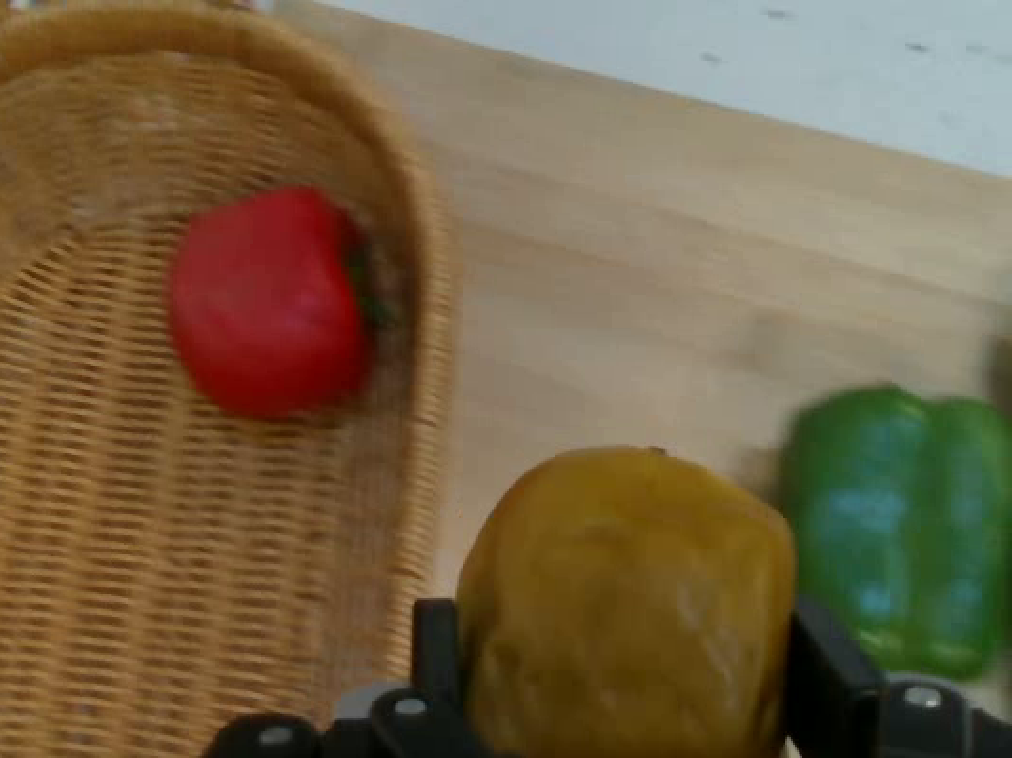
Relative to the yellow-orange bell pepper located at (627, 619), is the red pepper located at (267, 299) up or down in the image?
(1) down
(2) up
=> (2)
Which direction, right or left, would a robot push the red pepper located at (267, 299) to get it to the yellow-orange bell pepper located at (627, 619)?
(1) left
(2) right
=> (2)
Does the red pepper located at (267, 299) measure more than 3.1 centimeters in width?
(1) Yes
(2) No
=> (1)
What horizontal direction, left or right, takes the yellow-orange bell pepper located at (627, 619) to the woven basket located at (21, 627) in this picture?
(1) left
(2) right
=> (1)
